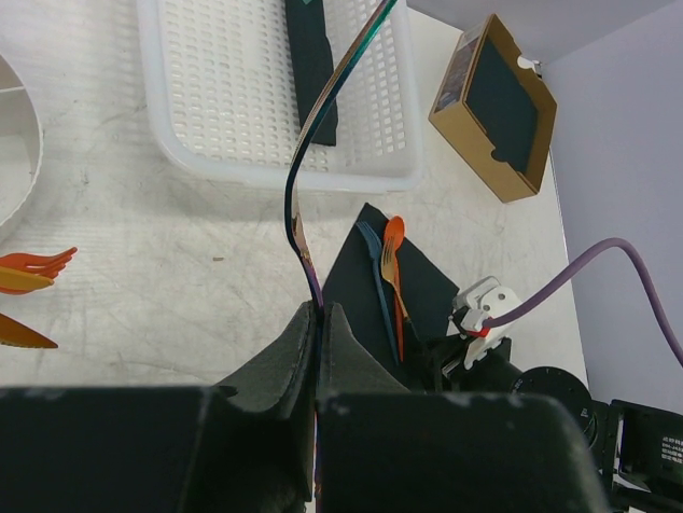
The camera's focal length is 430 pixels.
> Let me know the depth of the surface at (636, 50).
78.8 cm
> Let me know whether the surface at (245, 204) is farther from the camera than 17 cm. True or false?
True
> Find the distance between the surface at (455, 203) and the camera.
63.1 cm
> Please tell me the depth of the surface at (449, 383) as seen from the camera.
40.0 cm
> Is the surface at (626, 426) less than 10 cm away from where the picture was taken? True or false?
False
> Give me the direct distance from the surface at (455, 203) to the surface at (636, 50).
51.3 cm
